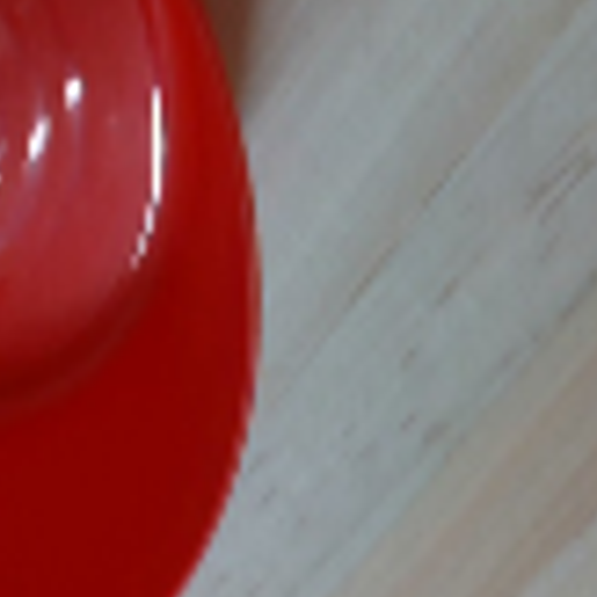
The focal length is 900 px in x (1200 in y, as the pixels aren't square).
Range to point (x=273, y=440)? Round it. 18 centimetres, roughly.
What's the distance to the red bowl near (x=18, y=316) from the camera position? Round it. Estimated at 16 centimetres.
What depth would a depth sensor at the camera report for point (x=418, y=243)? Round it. Looks like 16 centimetres.
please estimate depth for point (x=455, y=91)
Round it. Estimated at 15 centimetres.
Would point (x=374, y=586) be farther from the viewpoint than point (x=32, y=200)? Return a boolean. True
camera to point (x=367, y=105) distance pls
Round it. 15 centimetres, roughly.
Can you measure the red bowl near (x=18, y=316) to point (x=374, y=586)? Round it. My estimate is 9 centimetres.
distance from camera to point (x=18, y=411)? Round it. It's about 16 centimetres away.
